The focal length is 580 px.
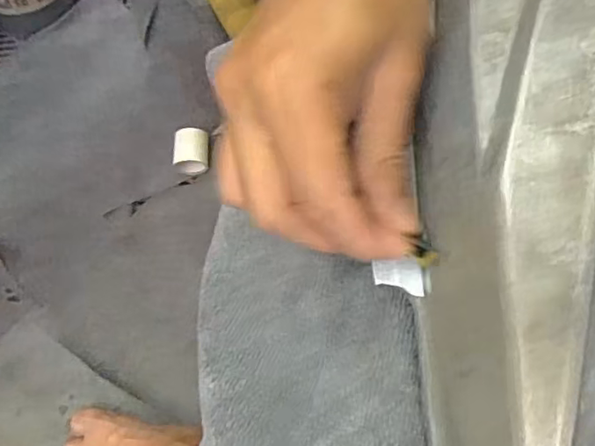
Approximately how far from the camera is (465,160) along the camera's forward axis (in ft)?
0.685

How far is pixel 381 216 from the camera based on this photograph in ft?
0.709

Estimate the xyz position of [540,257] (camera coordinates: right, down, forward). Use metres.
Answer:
(0.075, 0.011, 0.179)

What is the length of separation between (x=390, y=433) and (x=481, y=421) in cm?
4.5

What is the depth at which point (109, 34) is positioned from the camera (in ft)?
3.055

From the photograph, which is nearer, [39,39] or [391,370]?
[391,370]

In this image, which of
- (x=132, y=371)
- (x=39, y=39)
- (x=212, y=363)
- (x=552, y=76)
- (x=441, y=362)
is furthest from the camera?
(x=39, y=39)

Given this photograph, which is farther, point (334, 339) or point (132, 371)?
point (132, 371)

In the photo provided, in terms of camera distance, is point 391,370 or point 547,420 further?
point 391,370

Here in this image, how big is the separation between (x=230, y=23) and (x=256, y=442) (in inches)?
29.89

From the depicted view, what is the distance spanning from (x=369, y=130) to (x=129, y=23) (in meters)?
0.840

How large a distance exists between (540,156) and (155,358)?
23.79 inches

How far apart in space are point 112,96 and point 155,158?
13.8 cm

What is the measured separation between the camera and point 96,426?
650 millimetres

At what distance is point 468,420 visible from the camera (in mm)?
195

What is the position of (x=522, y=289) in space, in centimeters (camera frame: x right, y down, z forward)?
(7.0, 2.1, 17.9)

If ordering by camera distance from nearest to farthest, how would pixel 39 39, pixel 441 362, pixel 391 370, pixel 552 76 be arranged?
1. pixel 552 76
2. pixel 441 362
3. pixel 391 370
4. pixel 39 39

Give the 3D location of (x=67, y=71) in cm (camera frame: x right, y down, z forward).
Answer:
(-36.1, -23.8, 90.3)

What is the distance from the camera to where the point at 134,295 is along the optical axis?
2.431 feet

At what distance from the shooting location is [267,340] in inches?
10.66

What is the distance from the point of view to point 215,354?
0.874 feet

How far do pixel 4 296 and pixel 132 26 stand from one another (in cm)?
46.6

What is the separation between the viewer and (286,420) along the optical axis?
0.242 metres
